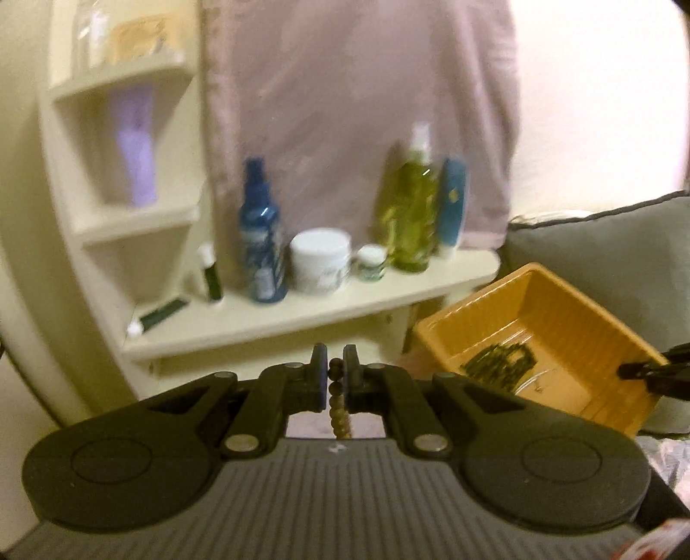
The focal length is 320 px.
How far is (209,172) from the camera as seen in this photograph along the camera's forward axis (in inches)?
11.95

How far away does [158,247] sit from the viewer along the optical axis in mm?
320

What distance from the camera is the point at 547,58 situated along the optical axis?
0.398m

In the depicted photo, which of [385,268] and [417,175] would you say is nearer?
[417,175]

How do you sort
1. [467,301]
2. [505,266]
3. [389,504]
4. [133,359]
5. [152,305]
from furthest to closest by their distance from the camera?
[505,266], [467,301], [152,305], [133,359], [389,504]

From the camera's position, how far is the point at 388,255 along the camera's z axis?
1.317 ft

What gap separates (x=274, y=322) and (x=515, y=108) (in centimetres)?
43.2

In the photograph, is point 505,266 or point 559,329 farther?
point 505,266

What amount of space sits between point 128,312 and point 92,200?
12.9 centimetres

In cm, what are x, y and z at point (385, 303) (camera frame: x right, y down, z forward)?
(5.1, 3.6, 34.4)

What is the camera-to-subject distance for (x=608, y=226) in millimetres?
340

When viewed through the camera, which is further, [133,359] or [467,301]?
[467,301]

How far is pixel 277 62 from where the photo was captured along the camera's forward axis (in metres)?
0.266

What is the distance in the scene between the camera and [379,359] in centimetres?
39.7

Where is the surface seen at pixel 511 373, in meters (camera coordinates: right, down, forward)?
(0.206, 0.123, 0.331)

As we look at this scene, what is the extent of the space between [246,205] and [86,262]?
161mm

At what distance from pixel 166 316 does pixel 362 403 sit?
0.288 meters

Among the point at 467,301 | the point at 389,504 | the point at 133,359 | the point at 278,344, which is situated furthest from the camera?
the point at 278,344

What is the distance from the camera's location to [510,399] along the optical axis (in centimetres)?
7.1

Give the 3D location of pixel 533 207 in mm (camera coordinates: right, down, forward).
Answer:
(383, -122, 545)

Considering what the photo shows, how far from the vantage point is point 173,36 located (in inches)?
7.12

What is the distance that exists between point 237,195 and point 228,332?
0.451 feet

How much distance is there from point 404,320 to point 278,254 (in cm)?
17.6
